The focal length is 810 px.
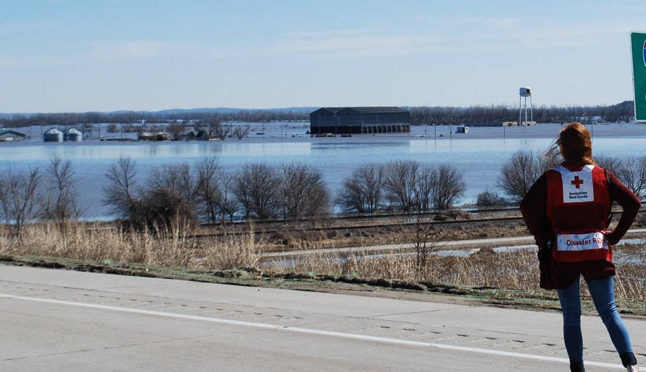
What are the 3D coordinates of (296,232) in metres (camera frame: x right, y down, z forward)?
(-1.57, 2.76, 48.59)

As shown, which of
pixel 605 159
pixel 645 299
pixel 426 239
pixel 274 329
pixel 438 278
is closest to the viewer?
pixel 274 329

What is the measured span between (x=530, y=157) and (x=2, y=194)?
148ft

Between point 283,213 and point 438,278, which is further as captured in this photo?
point 283,213

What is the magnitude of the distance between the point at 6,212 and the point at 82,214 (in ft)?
16.8

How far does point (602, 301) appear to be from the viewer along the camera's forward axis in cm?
548

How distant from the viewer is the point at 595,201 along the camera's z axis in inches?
215

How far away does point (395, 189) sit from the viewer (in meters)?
68.4

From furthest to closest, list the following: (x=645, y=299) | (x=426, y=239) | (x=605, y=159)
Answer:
(x=605, y=159)
(x=426, y=239)
(x=645, y=299)

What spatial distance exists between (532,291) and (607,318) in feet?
16.0

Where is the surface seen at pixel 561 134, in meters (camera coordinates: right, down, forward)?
(1.66, -0.36, 5.65)

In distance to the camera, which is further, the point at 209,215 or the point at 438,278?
the point at 209,215

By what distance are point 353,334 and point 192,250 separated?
758cm

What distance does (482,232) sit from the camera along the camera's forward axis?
48.4 m

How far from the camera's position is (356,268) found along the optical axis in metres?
13.3

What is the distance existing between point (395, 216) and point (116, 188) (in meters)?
23.4

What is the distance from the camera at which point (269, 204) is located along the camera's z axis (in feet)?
209

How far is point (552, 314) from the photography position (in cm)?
843

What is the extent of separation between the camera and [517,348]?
6.88 m

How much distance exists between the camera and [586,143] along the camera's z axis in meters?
5.57

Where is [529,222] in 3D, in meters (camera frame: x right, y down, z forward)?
(1.42, 0.25, 5.60)

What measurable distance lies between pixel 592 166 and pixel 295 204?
184 ft

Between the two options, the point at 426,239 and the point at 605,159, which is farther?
the point at 605,159
